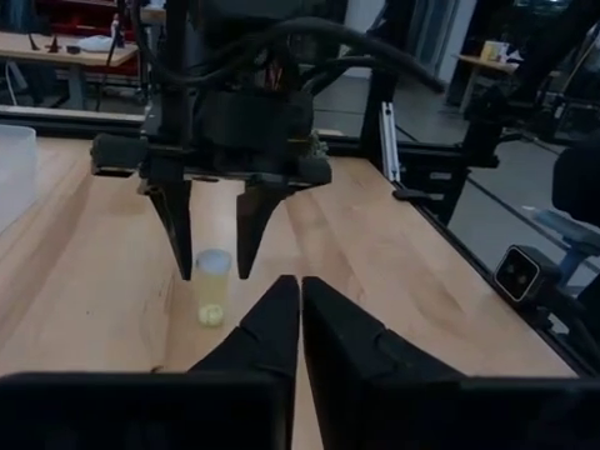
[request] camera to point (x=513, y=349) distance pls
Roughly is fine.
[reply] 38 cm.
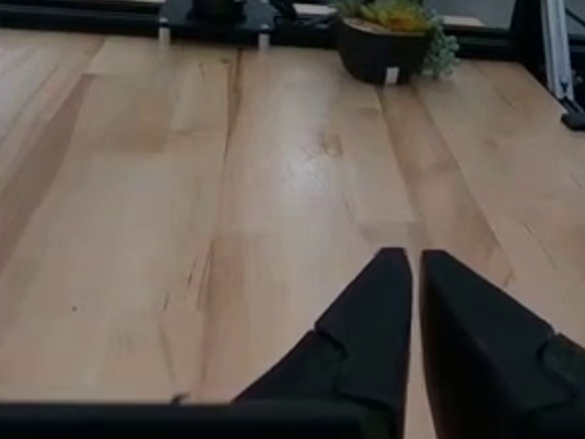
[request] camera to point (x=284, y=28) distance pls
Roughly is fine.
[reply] 74 cm.
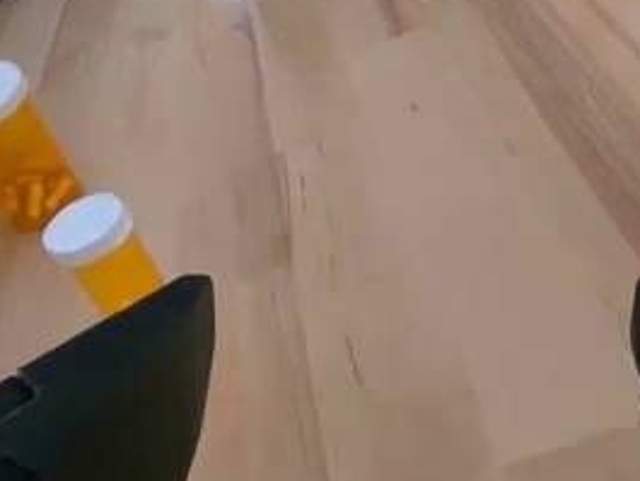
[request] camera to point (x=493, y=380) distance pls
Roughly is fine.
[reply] 23 cm.
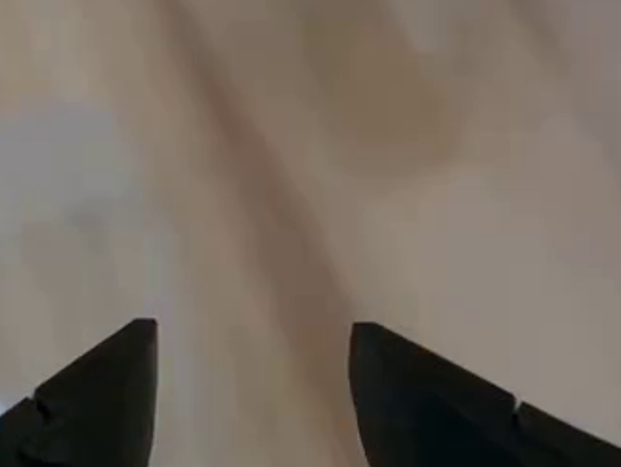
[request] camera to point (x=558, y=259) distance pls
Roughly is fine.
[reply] 25 cm.
